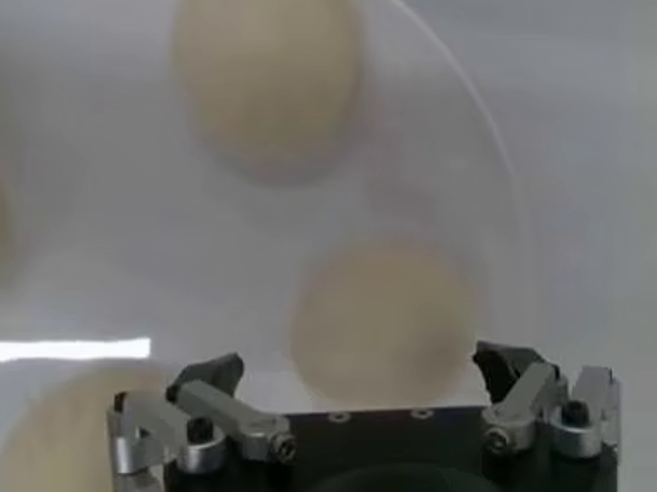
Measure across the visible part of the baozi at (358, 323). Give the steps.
Actual span ≈ 8.8 cm
Opposite edges: (292, 323), (474, 323)
Apparent span = 474 - 292 = 182 px
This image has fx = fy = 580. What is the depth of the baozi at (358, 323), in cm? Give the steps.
Distance from the camera = focal length · actual span / apparent span = 580 · 8.8 / 182 = 28.0 cm
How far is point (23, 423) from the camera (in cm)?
24.0
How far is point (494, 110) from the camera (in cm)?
29.3
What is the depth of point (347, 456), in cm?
14.6
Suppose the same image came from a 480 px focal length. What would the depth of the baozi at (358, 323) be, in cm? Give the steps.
Distance from the camera = focal length · actual span / apparent span = 480 · 8.8 / 182 = 23.2 cm
